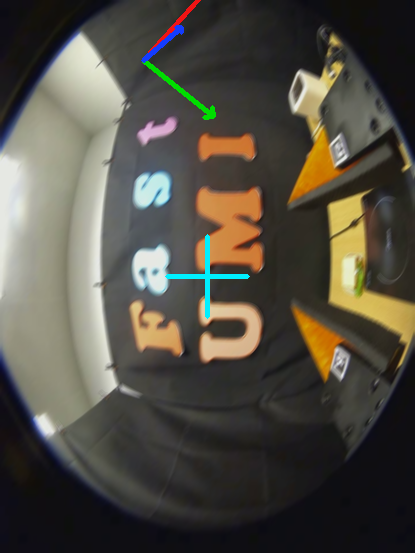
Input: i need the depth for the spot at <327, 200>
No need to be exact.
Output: 9 cm
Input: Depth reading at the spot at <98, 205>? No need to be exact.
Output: 178 cm
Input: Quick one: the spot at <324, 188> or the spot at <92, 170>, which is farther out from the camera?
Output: The spot at <92, 170>
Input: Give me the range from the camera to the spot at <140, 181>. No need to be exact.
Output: 78 cm
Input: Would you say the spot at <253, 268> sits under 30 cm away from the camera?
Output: Nope
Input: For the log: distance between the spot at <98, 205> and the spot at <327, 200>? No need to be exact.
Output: 247 cm
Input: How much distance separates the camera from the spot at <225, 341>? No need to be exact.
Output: 74 cm
